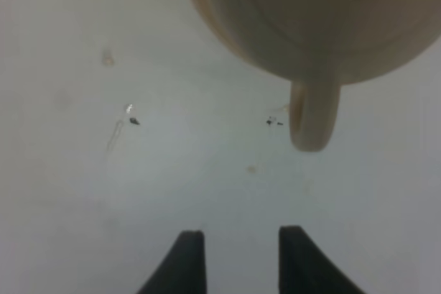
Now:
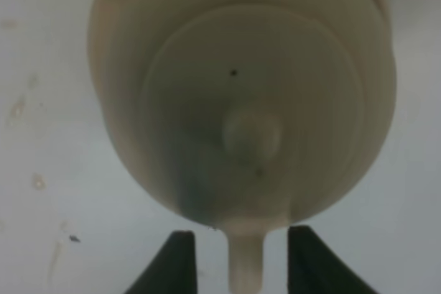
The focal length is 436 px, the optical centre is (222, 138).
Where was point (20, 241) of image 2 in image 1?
[84, 118]
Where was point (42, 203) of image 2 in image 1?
[108, 81]
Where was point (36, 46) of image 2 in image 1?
out of view
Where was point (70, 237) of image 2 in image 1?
[130, 119]
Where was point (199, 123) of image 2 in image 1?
out of view
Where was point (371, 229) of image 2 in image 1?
[422, 135]
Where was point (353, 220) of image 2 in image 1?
[405, 123]
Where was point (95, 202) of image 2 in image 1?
[158, 84]
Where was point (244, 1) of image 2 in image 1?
out of view
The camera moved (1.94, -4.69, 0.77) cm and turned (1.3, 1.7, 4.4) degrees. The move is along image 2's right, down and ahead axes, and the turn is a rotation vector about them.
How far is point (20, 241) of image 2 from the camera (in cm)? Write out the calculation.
In image 1: (84, 118)
Lens distortion: small
With the camera's turn undone = (84, 118) rotated by (-1.3, -1.7, -4.4) degrees = (69, 139)
Disparity in y = 139 - 241 = -102 px
Pixels from centre = 139 - 138 = 1 px
Depth = (focal length · move down - pixels from centre · move ahead) / disparity = (436 · (-4.69) - 1 · 0.77) / (-102) = (-2044.84 - 0.77) / (-102) = -2045.61 / (-102) = 20.1 cm
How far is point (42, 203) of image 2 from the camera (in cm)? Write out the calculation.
In image 1: (108, 81)
Lens distortion: small
With the camera's turn undone = (108, 81) rotated by (-1.3, -1.7, -4.4) degrees = (91, 100)
Disparity in y = 100 - 203 = -103 px
Pixels from centre = 100 - 138 = -38 px
Depth = (focal length · move down - pixels from centre · move ahead) / disparity = (436 · (-4.69) - (-38) · 0.77) / (-103) = (-2044.84 - (-29.26)) / (-103) = -2015.58 / (-103) = 19.6 cm
